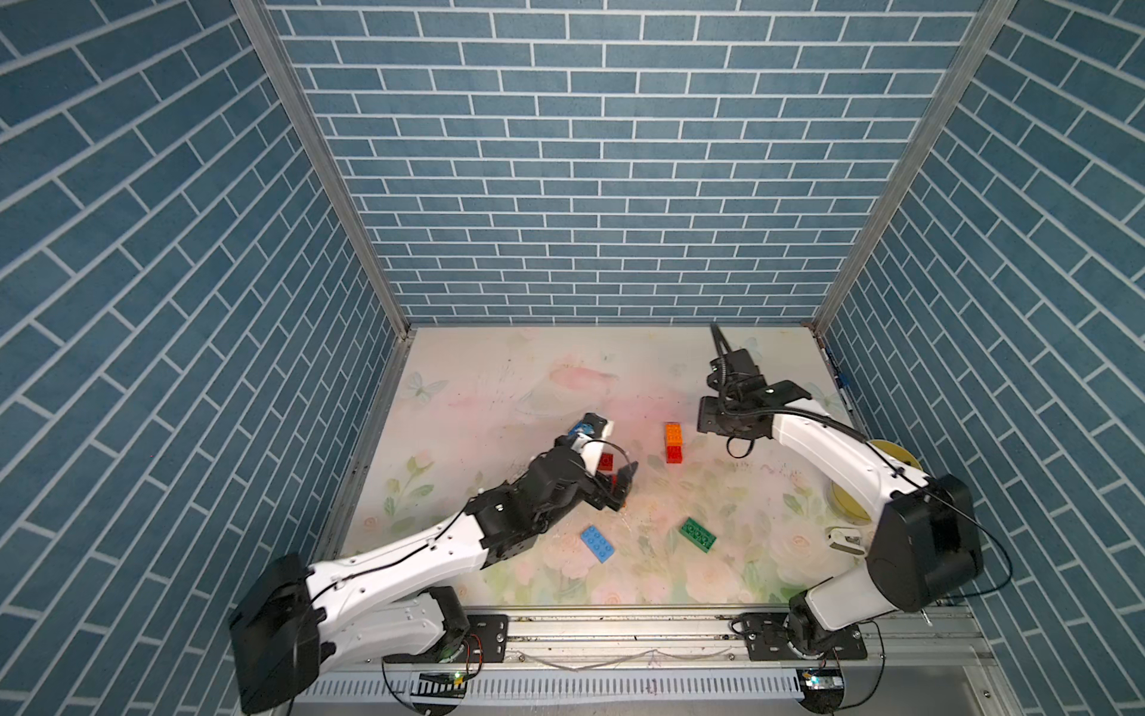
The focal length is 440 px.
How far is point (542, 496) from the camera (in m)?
0.557
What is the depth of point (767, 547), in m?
0.858
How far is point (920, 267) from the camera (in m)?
0.897
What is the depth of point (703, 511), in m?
0.901
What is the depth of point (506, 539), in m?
0.535
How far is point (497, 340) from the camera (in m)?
1.207
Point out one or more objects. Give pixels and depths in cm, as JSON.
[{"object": "long green lego brick", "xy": [705, 540], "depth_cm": 85.1}, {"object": "long blue lego brick", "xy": [591, 536], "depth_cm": 85.3}]
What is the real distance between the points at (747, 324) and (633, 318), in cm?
33.1
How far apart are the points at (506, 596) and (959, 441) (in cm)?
87.6
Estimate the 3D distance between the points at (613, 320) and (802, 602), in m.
0.812
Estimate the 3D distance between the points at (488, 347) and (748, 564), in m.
0.808
